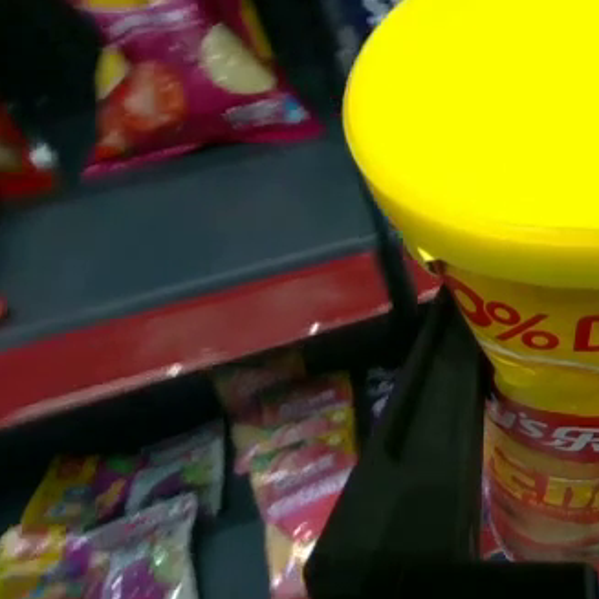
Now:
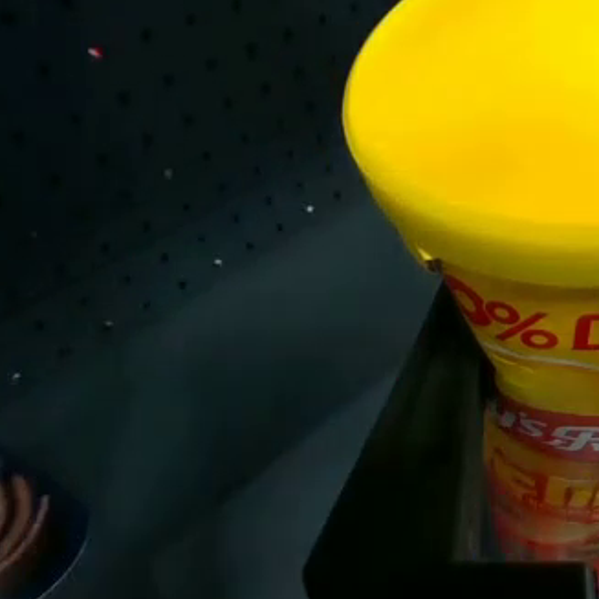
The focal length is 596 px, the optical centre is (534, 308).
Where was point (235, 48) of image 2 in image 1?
out of view
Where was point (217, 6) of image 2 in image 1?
out of view
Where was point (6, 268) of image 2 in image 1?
out of view
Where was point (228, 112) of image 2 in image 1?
out of view
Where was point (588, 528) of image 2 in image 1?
on the gripper
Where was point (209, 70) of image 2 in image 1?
out of view
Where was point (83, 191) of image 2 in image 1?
out of view
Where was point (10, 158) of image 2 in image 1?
out of view
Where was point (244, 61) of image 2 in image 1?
out of view
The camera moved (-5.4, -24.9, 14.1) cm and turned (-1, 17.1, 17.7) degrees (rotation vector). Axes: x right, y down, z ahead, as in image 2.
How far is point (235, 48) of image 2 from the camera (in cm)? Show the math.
Same point in image 1: out of view, so can't triangulate
Estimated depth ≈ 35.3 cm
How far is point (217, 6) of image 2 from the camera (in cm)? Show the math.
Same point in image 1: out of view, so can't triangulate
Estimated depth ≈ 33.6 cm
